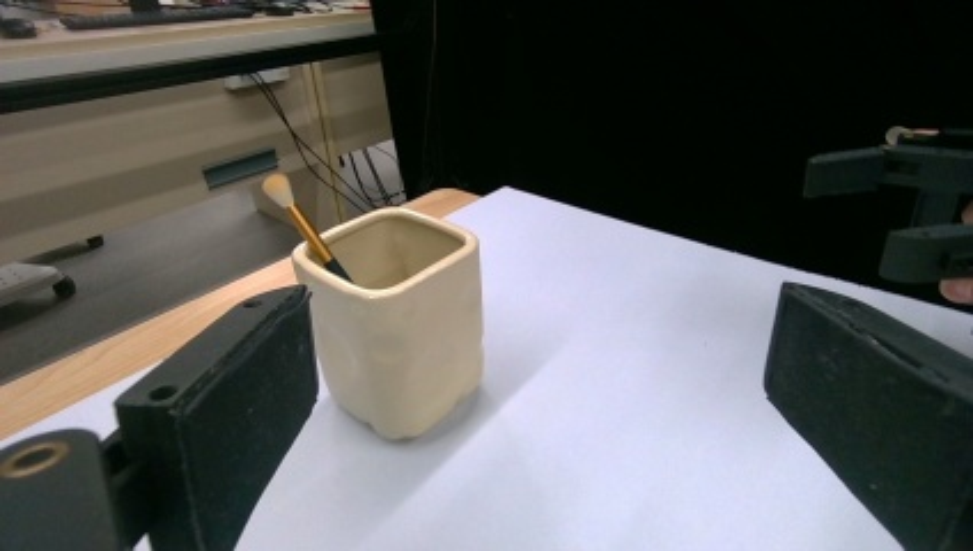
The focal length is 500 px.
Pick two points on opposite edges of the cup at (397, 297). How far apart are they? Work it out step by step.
Real span ≈ 13.0 cm
Edge pixels: (375, 213), (431, 426)
Span in pixels = √((431 - 375)² + (426 - 213)²) = 220 px
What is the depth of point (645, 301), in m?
0.402
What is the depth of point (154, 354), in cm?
38.9
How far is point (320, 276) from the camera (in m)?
0.244
